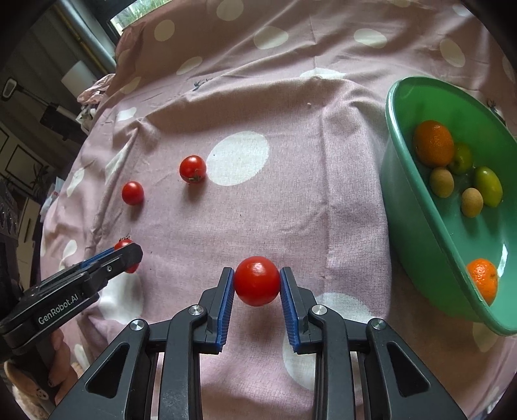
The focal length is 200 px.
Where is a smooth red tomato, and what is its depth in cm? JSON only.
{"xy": [257, 277], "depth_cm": 10.8}
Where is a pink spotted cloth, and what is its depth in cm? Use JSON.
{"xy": [275, 91], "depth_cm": 18.7}
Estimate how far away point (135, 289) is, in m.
0.17
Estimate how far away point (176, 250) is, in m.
0.17
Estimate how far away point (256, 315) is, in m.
0.13
